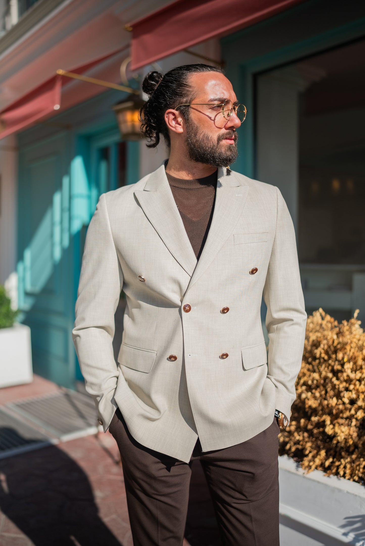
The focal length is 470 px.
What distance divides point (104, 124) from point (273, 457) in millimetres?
4827

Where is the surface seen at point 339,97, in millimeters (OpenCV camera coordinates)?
(1563, -1749, 4637)

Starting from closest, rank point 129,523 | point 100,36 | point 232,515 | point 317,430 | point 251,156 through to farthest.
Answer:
point 232,515 < point 317,430 < point 129,523 < point 251,156 < point 100,36

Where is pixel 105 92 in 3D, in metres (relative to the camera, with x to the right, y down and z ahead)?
(-0.93, -2.17, 5.57)

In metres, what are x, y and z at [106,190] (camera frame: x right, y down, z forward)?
(-0.96, -1.04, 5.91)

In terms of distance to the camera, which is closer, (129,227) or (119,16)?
(129,227)

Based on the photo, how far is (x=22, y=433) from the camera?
14.8 feet

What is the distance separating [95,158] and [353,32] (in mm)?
3803

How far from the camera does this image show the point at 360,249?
13.6ft

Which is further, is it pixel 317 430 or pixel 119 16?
pixel 119 16

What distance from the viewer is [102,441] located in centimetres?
434

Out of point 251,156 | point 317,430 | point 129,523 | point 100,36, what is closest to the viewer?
point 317,430

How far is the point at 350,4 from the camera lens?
3021mm

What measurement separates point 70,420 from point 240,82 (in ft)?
12.0

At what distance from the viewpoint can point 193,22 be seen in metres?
2.96

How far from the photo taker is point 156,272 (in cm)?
172

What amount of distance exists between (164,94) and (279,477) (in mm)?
1819

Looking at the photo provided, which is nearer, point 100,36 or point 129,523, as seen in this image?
point 129,523

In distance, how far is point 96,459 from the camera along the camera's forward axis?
393 centimetres

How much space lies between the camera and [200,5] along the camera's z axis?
2910 millimetres

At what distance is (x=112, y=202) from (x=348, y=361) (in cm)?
134

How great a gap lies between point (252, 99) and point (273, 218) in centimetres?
231

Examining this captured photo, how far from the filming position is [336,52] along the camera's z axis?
3281mm
